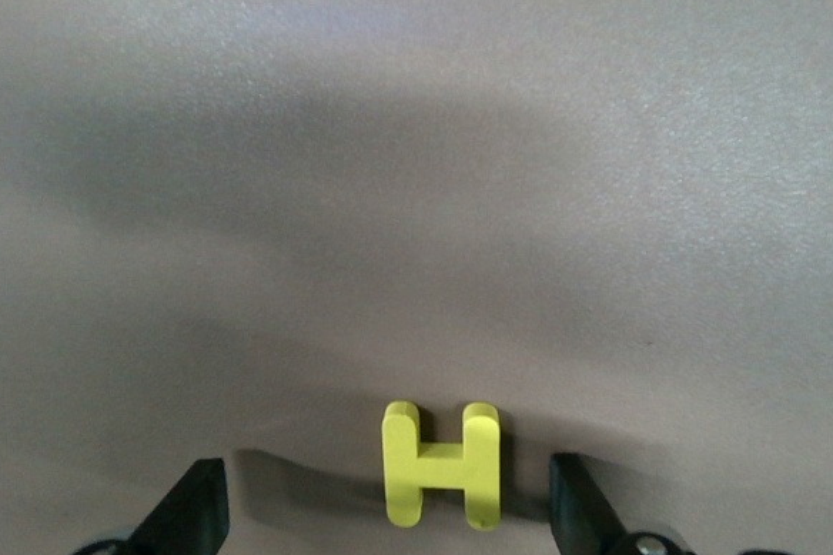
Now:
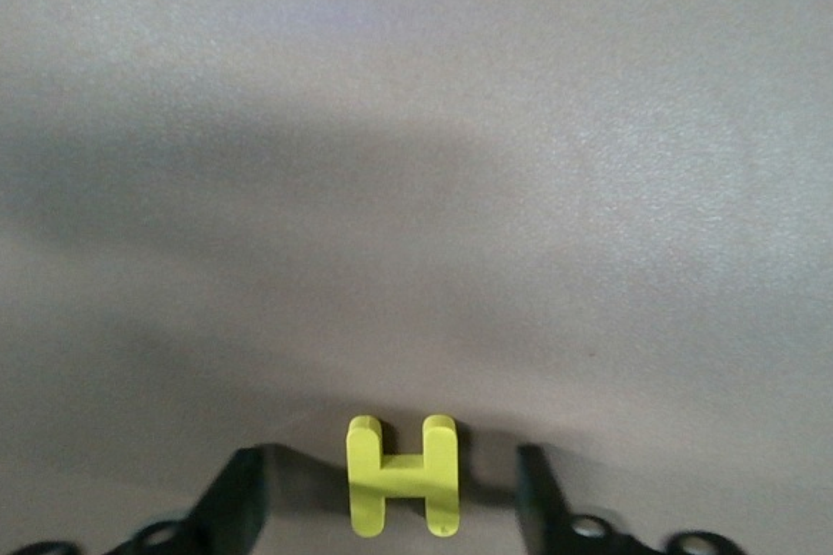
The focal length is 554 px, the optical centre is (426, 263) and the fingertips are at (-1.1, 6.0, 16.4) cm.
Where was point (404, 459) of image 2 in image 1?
[442, 448]
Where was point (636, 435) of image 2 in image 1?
[699, 435]
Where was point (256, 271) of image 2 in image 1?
[289, 248]
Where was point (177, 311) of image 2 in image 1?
[210, 288]
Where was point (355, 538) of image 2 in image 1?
[388, 529]
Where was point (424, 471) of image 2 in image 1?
[463, 462]
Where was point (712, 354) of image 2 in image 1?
[789, 346]
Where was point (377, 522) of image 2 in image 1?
[413, 513]
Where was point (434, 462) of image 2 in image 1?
[474, 453]
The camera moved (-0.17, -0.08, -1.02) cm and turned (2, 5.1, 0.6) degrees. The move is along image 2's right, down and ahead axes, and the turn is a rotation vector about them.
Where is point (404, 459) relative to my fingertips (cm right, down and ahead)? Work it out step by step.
In image 1: (442, 448)
Lens distortion: small
With the camera's turn undone = (442, 448) rotated by (-2, -5.1, -0.6) degrees = (395, 470)
Parallax in y = 470 - 459 = 11 px
Pixels from centre = 470 - 263 = 207 px
Depth = (focal length · move down - pixels from centre · move ahead) / parallax = (554 · (-0.08) - 207 · (-1.02)) / 11 = (-44.32 - (-211.14)) / 11 = 166.82 / 11 = 15.2 cm
Right of the camera = (x - centre x) · depth / focal length = (404 - 426) · 15.2 / 554 = -0.6 cm
Down from the camera = (y - centre y) · depth / focal length = (459 - 263) · 15.2 / 554 = 5.4 cm
From the fingertips = (right, down, depth) - fingertips = (-0.6, 5.4, 15.2) - (-1.1, 6.0, 16.4) = (0.5, -0.6, -1.2) cm
Between the fingers? yes
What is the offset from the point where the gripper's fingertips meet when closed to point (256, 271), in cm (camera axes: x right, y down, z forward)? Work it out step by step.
In image 1: (289, 248)
Lens distortion: small
With the camera's turn undone = (289, 248) rotated by (-2, -5.1, -0.6) degrees = (235, 269)
Parallax in x = 235 - 256 = -21 px
Pixels from centre = 235 - 426 = -191 px
Depth = (focal length · move right - pixels from centre · move ahead) / parallax = (554 · (-0.17) - (-191) · (-1.02)) / (-21) = (-94.18 - 194.82) / (-21) = -289 / (-21) = 13.8 cm
Right of the camera = (x - centre x) · depth / focal length = (256 - 426) · 13.8 / 554 = -4.2 cm
Down from the camera = (y - centre y) · depth / focal length = (271 - 263) · 13.8 / 554 = 0.2 cm
From the fingertips = (right, down, depth) - fingertips = (-4.2, 0.2, 13.8) - (-1.1, 6.0, 16.4) = (-3.1, -5.8, -2.6) cm
Between the fingers? no
